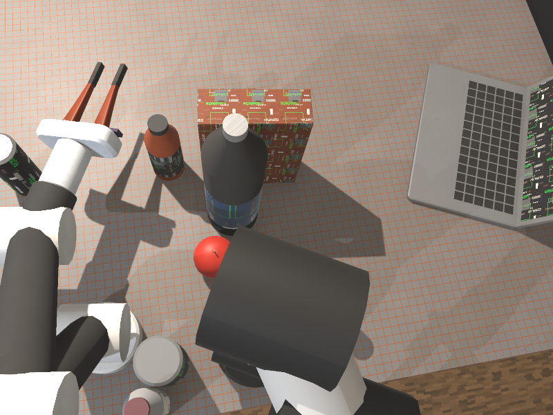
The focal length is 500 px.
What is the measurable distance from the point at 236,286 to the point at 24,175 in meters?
0.586

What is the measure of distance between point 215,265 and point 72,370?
11.68 inches

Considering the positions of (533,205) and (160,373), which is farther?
(533,205)

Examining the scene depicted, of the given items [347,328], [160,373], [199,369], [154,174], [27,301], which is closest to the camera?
[347,328]

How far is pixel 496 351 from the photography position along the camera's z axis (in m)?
0.835

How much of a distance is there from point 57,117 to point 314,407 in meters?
0.752

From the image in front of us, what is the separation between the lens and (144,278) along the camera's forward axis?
822 mm

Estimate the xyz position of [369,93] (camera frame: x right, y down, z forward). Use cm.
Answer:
(18.3, -22.6, 98.4)

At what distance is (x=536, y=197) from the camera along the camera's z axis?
88.8 cm

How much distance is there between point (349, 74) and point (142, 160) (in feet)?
1.436

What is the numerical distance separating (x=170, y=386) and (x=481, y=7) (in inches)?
38.84

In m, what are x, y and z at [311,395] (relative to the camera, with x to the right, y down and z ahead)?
(0.025, 0.137, 0.364)

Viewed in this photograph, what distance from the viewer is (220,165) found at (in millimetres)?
625

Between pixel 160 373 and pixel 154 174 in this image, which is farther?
pixel 154 174

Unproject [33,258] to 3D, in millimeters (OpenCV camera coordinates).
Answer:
(-291, 61, 597)

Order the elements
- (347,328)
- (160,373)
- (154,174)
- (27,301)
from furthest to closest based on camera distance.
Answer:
(154,174) → (160,373) → (27,301) → (347,328)

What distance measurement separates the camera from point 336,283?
0.356 meters

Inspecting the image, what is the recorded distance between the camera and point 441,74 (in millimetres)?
1000

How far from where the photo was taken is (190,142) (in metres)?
0.912

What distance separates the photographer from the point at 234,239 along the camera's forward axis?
0.363 metres

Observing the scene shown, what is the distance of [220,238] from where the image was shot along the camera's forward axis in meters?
0.800

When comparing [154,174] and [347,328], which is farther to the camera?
[154,174]

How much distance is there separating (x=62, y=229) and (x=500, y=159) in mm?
773
